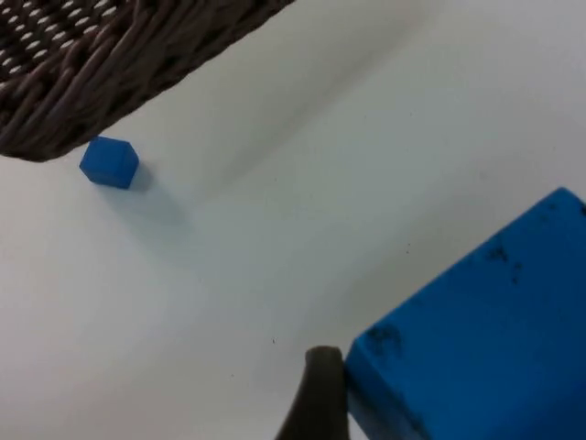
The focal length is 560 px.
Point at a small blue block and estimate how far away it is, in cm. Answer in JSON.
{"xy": [108, 164], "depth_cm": 41.9}
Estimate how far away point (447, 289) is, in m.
0.103
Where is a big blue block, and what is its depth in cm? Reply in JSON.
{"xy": [479, 359], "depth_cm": 9.5}
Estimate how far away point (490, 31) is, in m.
0.497
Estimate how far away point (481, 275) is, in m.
0.103
